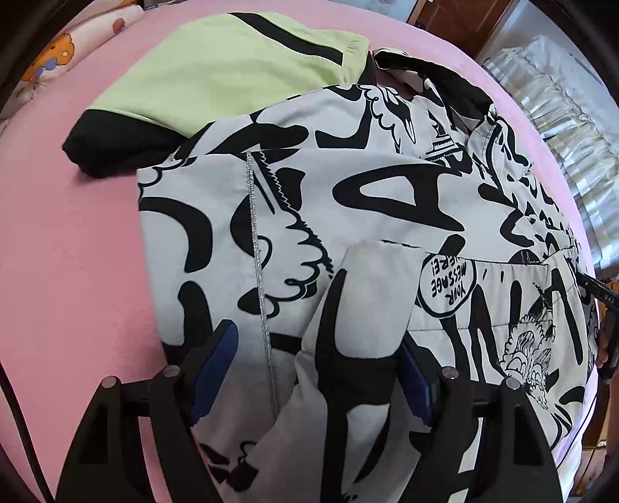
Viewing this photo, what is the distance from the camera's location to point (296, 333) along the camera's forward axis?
0.382 feet

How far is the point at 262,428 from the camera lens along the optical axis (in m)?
0.10

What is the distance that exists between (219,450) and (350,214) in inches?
6.13

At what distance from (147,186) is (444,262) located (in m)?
0.19

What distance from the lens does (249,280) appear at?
119 millimetres

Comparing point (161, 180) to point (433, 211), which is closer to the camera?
point (161, 180)

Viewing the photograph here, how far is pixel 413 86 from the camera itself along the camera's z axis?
0.22 m

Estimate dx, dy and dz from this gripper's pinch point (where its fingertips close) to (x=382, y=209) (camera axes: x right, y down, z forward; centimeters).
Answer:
(4.7, -6.8, 1.2)

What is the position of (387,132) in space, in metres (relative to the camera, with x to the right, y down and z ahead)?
(0.060, -0.098, 0.153)

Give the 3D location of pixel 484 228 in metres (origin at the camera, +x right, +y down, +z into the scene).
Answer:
(0.153, -0.030, 0.164)

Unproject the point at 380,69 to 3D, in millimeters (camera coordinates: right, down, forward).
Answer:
(97, -262, 233)

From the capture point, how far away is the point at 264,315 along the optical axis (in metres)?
0.12

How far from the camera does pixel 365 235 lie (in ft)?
0.45

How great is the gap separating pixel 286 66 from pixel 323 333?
0.711ft

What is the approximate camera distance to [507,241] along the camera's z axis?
0.532 feet

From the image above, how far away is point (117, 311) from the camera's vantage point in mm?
114

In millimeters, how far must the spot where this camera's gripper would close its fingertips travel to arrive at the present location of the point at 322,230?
54

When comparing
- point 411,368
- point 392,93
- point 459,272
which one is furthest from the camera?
point 392,93

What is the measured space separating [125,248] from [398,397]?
0.18 meters

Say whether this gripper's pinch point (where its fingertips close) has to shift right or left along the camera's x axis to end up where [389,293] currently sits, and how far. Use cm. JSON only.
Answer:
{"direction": "right", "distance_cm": 3.3}

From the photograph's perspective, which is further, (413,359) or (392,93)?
(392,93)

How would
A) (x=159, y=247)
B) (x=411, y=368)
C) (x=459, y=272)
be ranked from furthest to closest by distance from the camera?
(x=459, y=272) → (x=159, y=247) → (x=411, y=368)

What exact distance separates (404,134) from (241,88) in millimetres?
134

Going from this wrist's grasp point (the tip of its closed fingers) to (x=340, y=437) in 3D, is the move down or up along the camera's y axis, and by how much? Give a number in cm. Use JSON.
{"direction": "down", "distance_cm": 3.3}

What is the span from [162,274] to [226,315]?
4.3 cm

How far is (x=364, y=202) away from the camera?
14.0 cm

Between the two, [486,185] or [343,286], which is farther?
[486,185]
